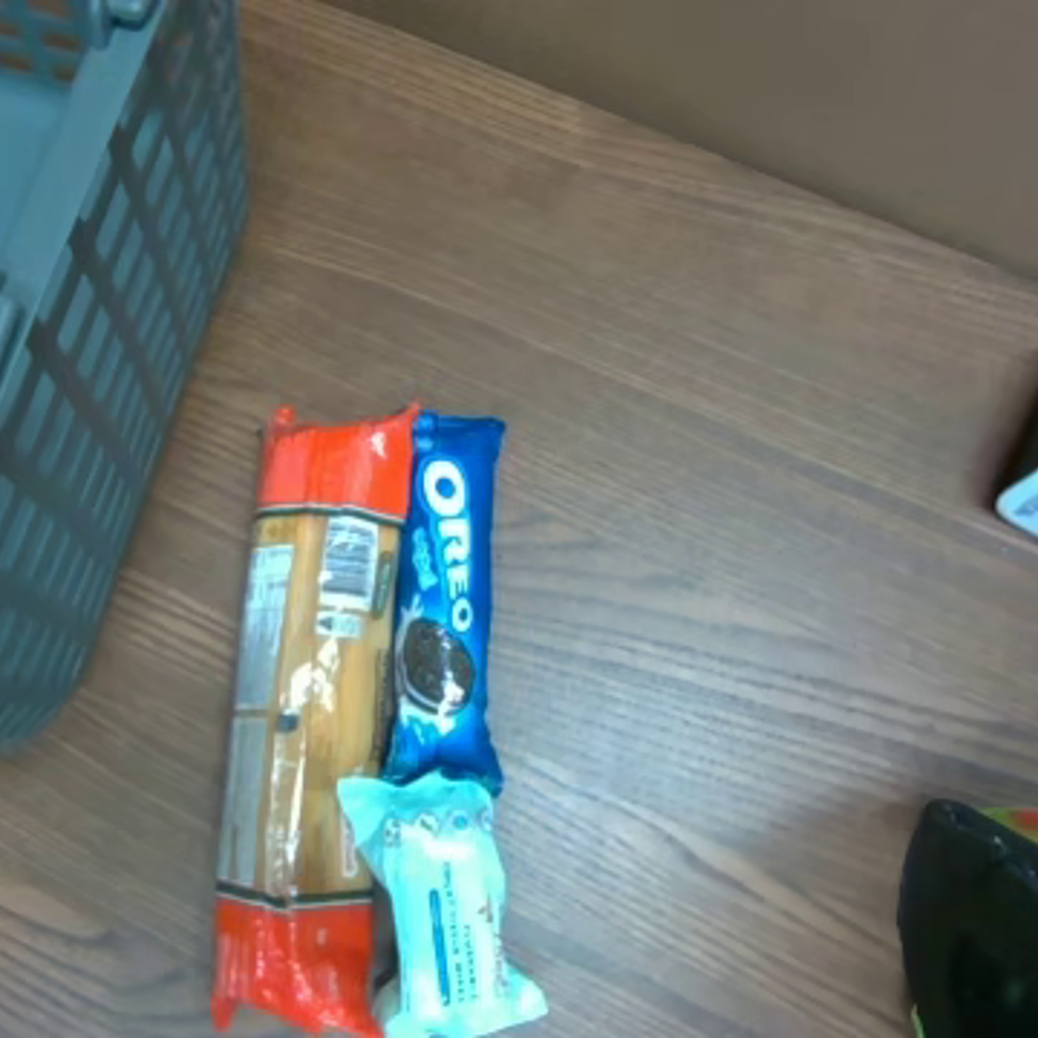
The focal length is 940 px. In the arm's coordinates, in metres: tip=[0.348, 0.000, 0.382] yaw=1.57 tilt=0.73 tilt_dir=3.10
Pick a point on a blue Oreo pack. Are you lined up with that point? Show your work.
Blue Oreo pack: pixel (439, 589)
Going straight down, the gripper lands at: (367, 794)
Error right in the picture: about 0.034 m
Error up in the picture: about 0.097 m
Picture right, in the arm's axes = (cos(yaw), sin(yaw)) = (cos(1.57), sin(1.57)) = (0.001, 1.000)
Picture up, in the arm's axes = (-sin(yaw), cos(yaw)) = (-1.000, 0.001)
Move = error right * picture right + error up * picture up = 0.034 * (0.001, 1.000) + 0.097 * (-1.000, 0.001) = (-0.097, 0.034) m
New position = tip + move = (0.348, 0.000) + (-0.097, 0.034) = (0.251, 0.034) m
Distance to move = sqrt((-0.097)^2 + 0.034^2) = 0.103 m
Lined up (within 0.02 m)? 0.103 >= 0.02, so no
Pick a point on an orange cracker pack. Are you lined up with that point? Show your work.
Orange cracker pack: pixel (295, 725)
Going straight down, the gripper lands at: (367, 794)
Error right in the picture: about -0.034 m
Error up in the picture: about 0.030 m
Picture right, in the arm's axes = (cos(yaw), sin(yaw)) = (cos(1.57), sin(1.57)) = (0.001, 1.000)
Picture up, in the arm's axes = (-sin(yaw), cos(yaw)) = (-1.000, 0.001)
Move = error right * picture right + error up * picture up = -0.034 * (0.001, 1.000) + 0.030 * (-1.000, 0.001) = (-0.030, -0.034) m
New position = tip + move = (0.348, 0.000) + (-0.030, -0.034) = (0.318, -0.034) m
Distance to move = sqrt((-0.030)^2 + (-0.034)^2) = 0.045 m
Lined up (within 0.02 m)? 0.045 >= 0.02, so no
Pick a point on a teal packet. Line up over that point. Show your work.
Teal packet: pixel (439, 909)
Going straight down, the gripper lands at: (367, 794)
Error right in the picture: about 0.033 m
Error up in the picture: about -0.049 m
Picture right, in the arm's axes = (cos(yaw), sin(yaw)) = (cos(1.57), sin(1.57)) = (0.001, 1.000)
Picture up, in the arm's axes = (-sin(yaw), cos(yaw)) = (-1.000, 0.001)
Move = error right * picture right + error up * picture up = 0.033 * (0.001, 1.000) + (-0.049) * (-1.000, 0.001) = (0.049, 0.033) m
New position = tip + move = (0.348, 0.000) + (0.049, 0.033) = (0.397, 0.033) m
Distance to move = sqrt(0.049^2 + 0.033^2) = 0.059 m
Lined up already (within 0.02 m)? 0.059 >= 0.02, so no
